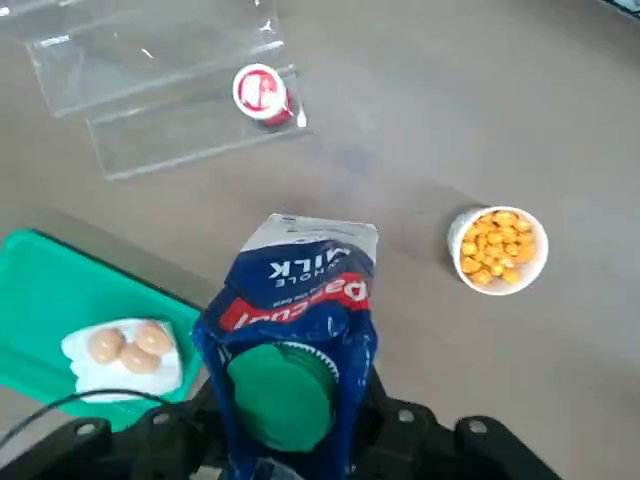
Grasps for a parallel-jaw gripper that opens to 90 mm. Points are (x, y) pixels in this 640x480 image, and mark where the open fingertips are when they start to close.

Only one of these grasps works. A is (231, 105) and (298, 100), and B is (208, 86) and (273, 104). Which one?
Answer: A

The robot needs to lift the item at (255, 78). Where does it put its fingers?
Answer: [[247, 123], [282, 67]]

